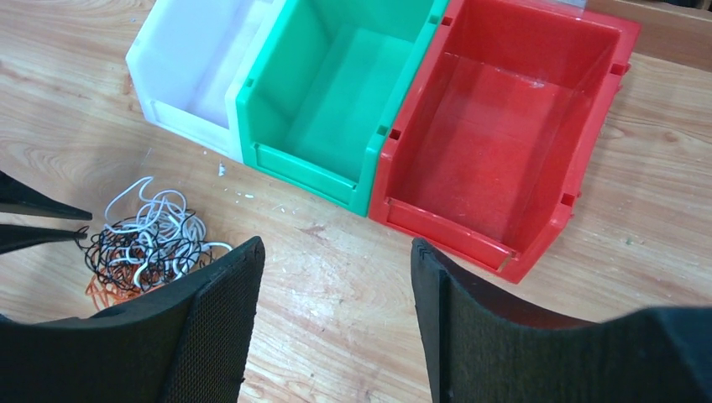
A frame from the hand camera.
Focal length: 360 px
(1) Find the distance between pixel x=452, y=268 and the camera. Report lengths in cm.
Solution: 10.7 centimeters.
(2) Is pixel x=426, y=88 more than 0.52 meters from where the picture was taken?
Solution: No.
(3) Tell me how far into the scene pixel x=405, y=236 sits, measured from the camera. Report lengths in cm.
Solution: 30.7 centimeters.
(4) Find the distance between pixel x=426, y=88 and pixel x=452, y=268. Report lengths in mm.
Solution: 171 millimeters.
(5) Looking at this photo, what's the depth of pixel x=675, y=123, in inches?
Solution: 11.0 inches.
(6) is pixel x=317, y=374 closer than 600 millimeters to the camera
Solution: Yes.
